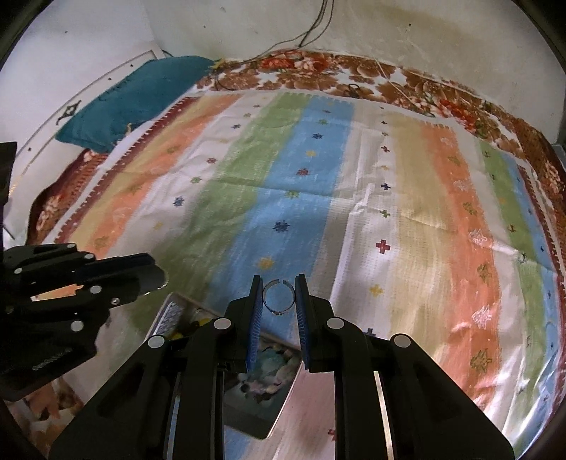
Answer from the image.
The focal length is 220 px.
What's the range from the camera to point <267, 72>? Use cm. No need to be exact.
Roughly 65 centimeters

From the camera's point of view, is the teal pillow near <123, 99> or point <336, 207> farther away?
The teal pillow near <123, 99>

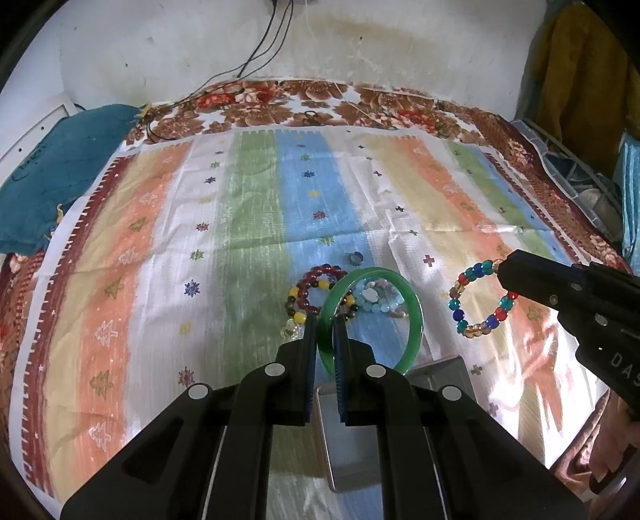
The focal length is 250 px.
What's the range from the camera to the striped cloth near <248, 208>? Use cm. No need to be exact.
Roughly 38 centimeters

From the camera's point of view, is point <487, 193> or the metal tin near <352, 459> farther away?
Point <487, 193>

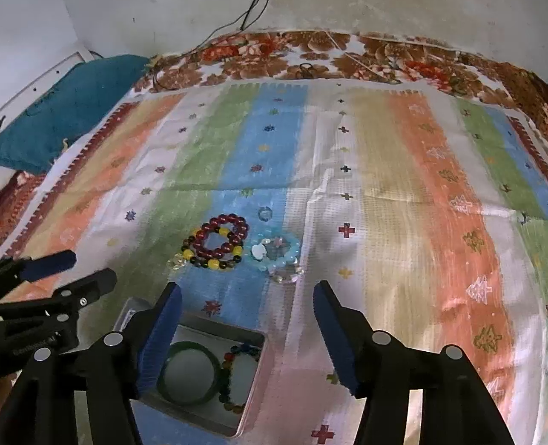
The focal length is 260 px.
What's the range from the camera to the square metal tin near <252, 389>? Use cm. No need to be exact.
Roughly 17 centimeters

From the camera's point of view, is point <443, 78> or point <454, 239> farther away?
Point <443, 78>

